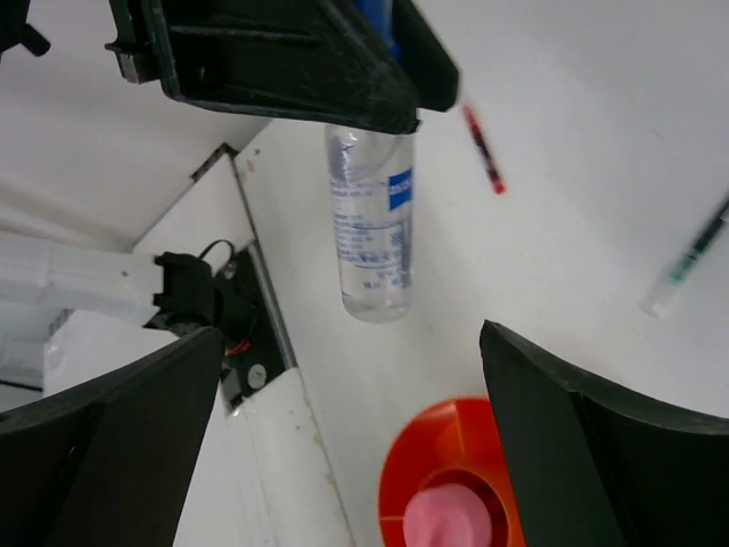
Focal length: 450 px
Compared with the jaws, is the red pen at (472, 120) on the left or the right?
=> Right
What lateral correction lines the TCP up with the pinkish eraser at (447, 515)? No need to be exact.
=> 48mm right
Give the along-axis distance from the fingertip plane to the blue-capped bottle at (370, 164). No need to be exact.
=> 48mm
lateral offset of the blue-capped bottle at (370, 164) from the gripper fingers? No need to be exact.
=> 7mm right
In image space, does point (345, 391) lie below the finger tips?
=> Yes
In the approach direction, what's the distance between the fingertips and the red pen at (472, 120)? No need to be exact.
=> 354mm
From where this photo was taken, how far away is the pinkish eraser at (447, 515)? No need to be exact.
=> 239mm
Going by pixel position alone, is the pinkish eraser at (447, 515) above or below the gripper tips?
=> Below
